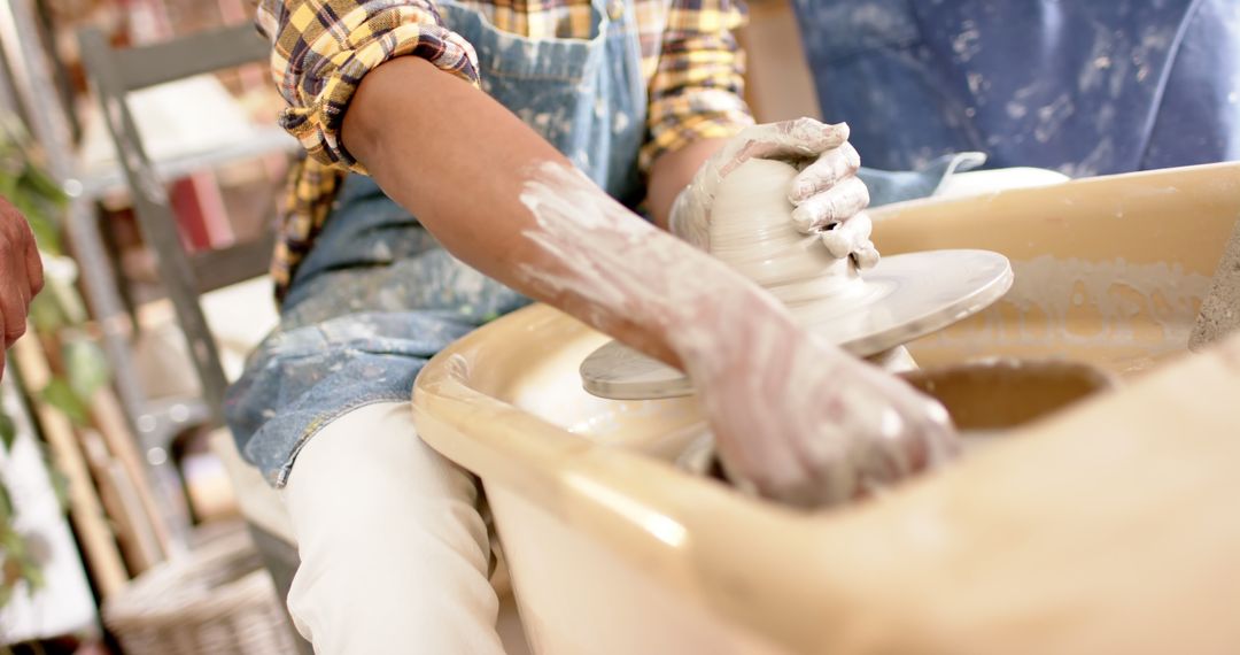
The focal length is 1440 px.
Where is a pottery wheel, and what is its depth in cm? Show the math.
Position in the image: (841, 317)
Edge pixels: (584, 385), (1008, 269)
Size in the image = sqrt((1008 - 584)^2 + (385 - 269)^2) = 440 px
Physical size: about 29.0 cm
Depth = focal length * physical size / size in the image = 1440 * 29.0 / 440 = 94.9 cm
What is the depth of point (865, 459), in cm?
63.2
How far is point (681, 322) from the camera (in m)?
0.72
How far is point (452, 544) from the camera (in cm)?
95.6
